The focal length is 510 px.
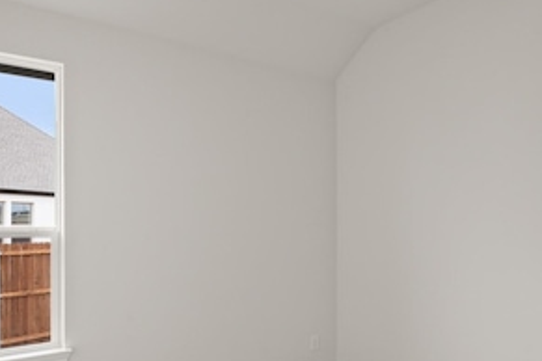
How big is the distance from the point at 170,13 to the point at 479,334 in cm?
270

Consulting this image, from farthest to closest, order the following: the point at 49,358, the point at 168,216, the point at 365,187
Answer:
1. the point at 365,187
2. the point at 168,216
3. the point at 49,358

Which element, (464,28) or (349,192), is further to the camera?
(349,192)

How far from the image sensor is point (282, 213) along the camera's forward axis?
12.5 ft

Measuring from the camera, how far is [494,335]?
2915 millimetres

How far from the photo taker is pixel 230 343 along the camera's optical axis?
3487mm

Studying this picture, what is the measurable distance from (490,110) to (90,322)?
2.67 m

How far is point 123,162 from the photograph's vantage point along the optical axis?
312 centimetres

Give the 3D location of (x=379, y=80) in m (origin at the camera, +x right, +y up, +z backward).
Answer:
(0.81, 0.72, -3.80)

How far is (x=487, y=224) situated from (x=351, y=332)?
146 cm

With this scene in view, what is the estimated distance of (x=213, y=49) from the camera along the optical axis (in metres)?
3.53

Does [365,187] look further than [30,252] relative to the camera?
Yes

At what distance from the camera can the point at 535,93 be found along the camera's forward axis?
2.82m

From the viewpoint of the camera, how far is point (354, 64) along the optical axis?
402 centimetres

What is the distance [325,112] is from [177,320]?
198 cm

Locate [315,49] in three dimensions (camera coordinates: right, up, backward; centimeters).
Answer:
(34, 96, -384)

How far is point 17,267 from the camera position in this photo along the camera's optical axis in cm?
285

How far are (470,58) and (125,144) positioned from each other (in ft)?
7.15

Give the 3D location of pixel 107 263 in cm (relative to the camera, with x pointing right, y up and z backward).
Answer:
(-96, -50, -302)

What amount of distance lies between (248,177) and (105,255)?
3.75 feet

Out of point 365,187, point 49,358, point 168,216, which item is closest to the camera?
point 49,358

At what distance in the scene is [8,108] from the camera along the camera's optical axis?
2.89 meters

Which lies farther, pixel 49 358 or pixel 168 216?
pixel 168 216
